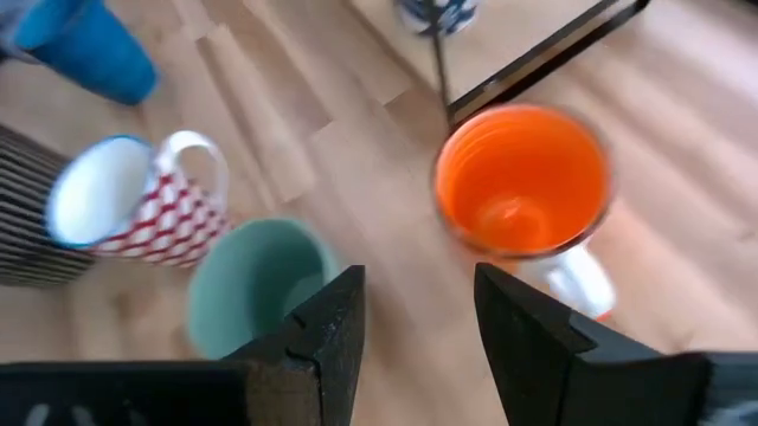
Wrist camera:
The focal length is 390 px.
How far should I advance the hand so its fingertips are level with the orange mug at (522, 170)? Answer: The orange mug at (522, 170) is 13.9 centimeters ahead.
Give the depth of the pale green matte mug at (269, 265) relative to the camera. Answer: About 26.6 centimeters from the camera.
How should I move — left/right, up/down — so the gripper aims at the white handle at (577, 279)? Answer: 8.1 centimeters right and 3.9 centimeters down, then it's aligned.
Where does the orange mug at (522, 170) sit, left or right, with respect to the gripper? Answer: Right, no doubt.
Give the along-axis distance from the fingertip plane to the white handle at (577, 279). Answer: 6.6 centimeters along the approach axis.
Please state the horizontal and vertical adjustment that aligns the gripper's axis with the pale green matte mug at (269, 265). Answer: To center the pale green matte mug at (269, 265) on the tool axis, the gripper moves 9.2 centimeters left and 7.1 centimeters down.
